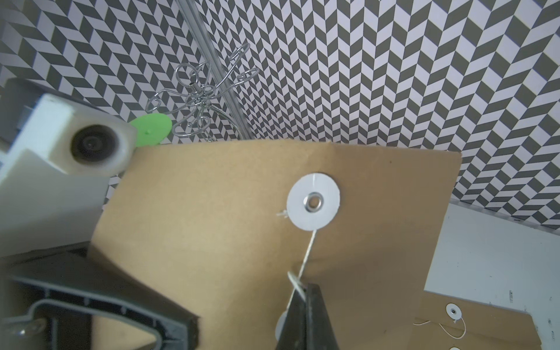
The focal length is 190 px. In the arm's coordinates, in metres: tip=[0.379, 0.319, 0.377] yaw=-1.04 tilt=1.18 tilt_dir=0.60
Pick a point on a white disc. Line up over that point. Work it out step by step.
White disc: pixel (313, 197)
Spot straight below the gripper: (302, 295)
Offset right in the image ≈ 0.010 m
Offset up in the image ≈ 0.025 m
Image right, in the arm's axes = (cos(yaw), sin(yaw)) = (cos(-1.04), sin(-1.04)) = (0.506, -0.862)
Image up, in the arm's axes = (-sin(yaw), cos(yaw)) = (0.862, 0.506)
Move = offset right × image right + offset up × image up = 0.010 × (0.506, -0.862) + 0.025 × (0.862, 0.506) = (0.027, 0.004) m
Goal = tip + move = (0.379, 0.319) + (0.027, 0.004) = (0.406, 0.323) m
Length of the move = √(0.027² + 0.004²) = 0.027 m
Lined up before the move (within 0.02 m)? 0.027 ≥ 0.02, so no
